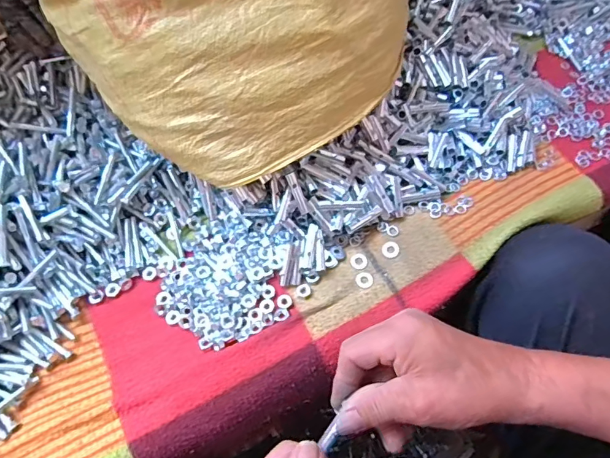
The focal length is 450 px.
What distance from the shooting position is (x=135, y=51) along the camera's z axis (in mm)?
367

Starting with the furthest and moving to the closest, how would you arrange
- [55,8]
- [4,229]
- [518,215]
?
[518,215]
[4,229]
[55,8]

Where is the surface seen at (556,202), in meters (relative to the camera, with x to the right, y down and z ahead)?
(0.265, -0.028, 0.471)

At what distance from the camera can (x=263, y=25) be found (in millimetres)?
372

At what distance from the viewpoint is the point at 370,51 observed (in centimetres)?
41.8

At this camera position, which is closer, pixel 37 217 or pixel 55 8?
pixel 55 8

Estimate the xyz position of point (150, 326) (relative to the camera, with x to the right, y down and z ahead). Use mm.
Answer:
(-150, 94, 435)

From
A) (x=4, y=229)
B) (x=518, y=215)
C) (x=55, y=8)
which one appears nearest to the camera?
(x=55, y=8)

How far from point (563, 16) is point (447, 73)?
21.0cm

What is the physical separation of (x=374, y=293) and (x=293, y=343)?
0.093 meters

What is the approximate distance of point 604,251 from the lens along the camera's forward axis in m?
0.403

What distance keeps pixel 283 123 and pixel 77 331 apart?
28.1 cm

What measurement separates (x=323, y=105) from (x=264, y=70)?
0.208 feet

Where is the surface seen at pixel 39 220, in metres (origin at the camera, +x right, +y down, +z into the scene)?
(-0.255, -0.009, 0.430)

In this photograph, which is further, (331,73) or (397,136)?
(397,136)

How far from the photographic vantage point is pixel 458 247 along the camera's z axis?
1.509 ft

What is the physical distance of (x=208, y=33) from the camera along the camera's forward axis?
1.204 ft

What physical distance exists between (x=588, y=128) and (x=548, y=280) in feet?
0.767

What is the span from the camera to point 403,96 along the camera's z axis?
516 millimetres

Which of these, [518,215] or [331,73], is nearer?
[331,73]

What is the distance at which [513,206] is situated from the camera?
1.556ft

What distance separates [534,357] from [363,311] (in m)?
0.160

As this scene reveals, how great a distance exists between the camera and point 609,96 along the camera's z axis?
1.755 ft
